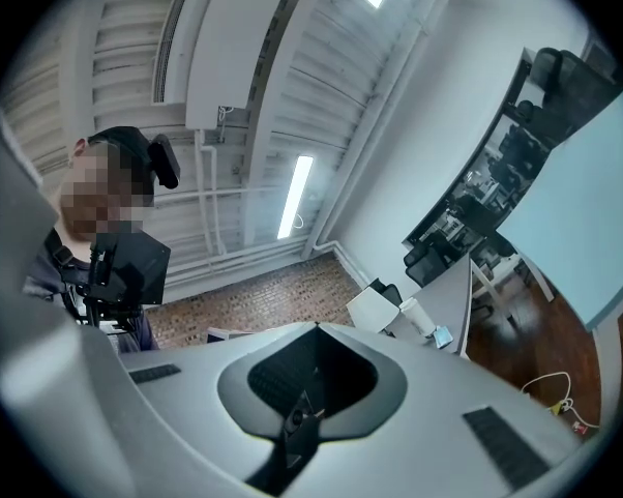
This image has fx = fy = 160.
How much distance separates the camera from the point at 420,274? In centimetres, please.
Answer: Approximately 185.8 cm.
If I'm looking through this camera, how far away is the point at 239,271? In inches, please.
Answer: Approximately 95.8 in.
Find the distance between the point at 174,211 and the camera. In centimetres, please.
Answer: Approximately 150.5 cm.
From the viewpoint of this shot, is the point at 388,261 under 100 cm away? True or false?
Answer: False.
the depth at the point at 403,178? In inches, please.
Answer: Approximately 77.6 in.
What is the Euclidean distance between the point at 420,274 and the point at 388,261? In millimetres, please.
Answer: Approximately 676 mm.
